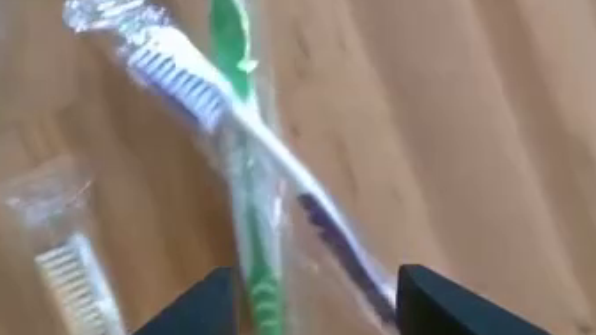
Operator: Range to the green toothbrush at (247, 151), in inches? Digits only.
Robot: 6.8
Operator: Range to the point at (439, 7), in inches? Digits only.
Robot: 7.8
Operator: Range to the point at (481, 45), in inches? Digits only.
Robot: 7.9
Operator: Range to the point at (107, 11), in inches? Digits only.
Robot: 7.2
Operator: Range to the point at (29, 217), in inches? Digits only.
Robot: 6.8
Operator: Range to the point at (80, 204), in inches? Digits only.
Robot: 6.9
